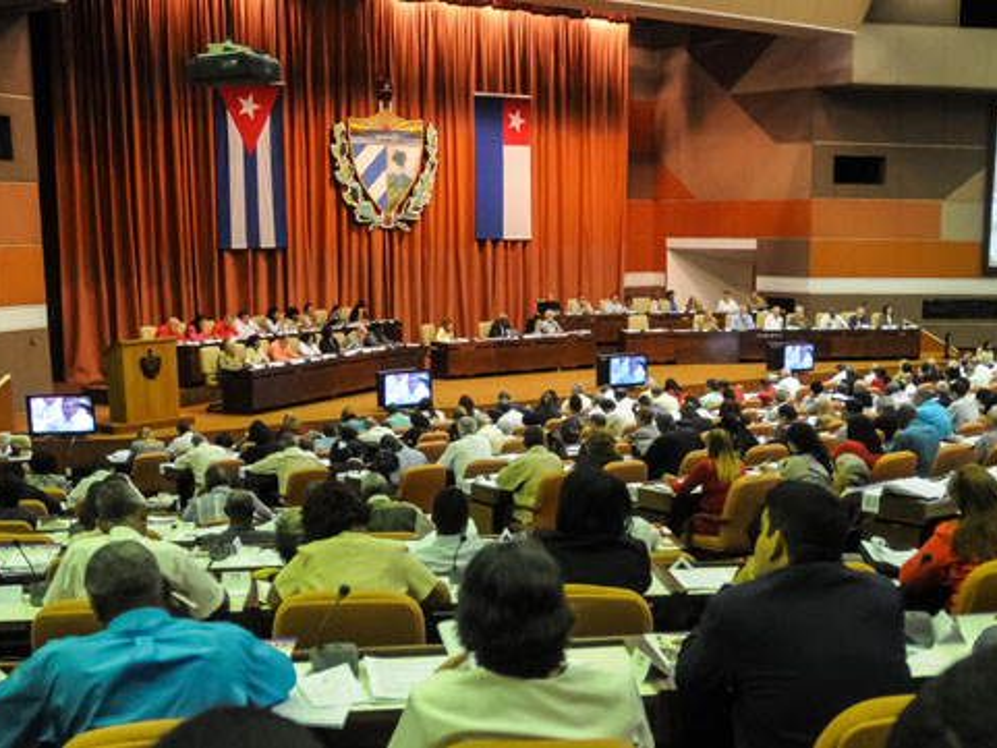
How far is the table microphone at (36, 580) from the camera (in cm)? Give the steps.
Opposite edges: (26, 544), (37, 606)
Physical span across the view ≈ 22.4 cm
Span in pixels = sqrt((37 - 26)^2 + (606 - 544)^2) = 63 px
Focal length ≈ 1130 px
Depth = focal length * physical span / span in pixels = 1130 * 22.4 / 63 = 401.8 cm
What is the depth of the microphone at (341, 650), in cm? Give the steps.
Opposite edges: (343, 585), (333, 666)
Physical span across the view ≈ 21.9 cm
Span in pixels = sqrt((343 - 333)^2 + (666 - 585)^2) = 82 px
Depth = focal length * physical span / span in pixels = 1130 * 21.9 / 82 = 301.8 cm
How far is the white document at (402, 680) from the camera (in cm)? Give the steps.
Opposite edges: (361, 662), (442, 661)
Physical span across the view ≈ 21.4 cm
Span in pixels = sqrt((442 - 361)^2 + (662 - 661)^2) = 81 px
Depth = focal length * physical span / span in pixels = 1130 * 21.4 / 81 = 298.5 cm
